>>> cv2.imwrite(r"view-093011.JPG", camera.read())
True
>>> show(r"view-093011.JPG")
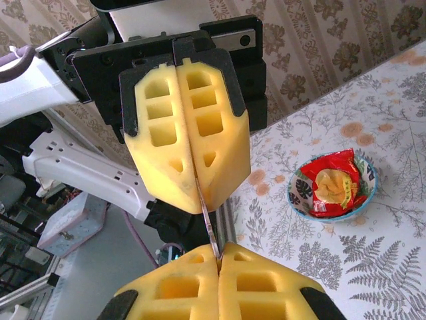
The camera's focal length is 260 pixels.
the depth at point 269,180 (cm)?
Around 51.9 centimetres.
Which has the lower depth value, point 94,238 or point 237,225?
Point 237,225 is closer.
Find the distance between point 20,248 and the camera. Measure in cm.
It's roughly 245.6 centimetres from the lens.
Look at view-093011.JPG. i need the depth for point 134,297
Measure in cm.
Roughly 6.1 centimetres from the viewpoint.
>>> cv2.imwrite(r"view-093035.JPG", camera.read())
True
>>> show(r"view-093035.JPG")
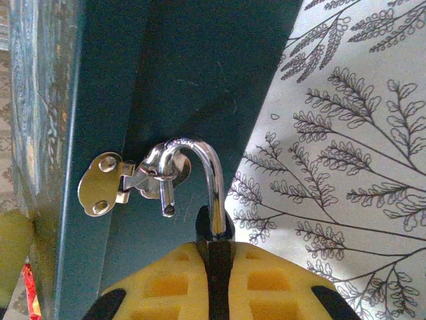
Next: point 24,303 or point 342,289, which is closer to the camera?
Point 342,289 is nearer.
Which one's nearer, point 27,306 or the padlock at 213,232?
I'd say the padlock at 213,232.
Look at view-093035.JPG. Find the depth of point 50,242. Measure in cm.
Approximately 9.5 centimetres.
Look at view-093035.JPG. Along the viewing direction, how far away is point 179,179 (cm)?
Estimated at 9.9 centimetres.
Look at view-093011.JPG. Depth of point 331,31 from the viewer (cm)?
59.6 centimetres from the camera.
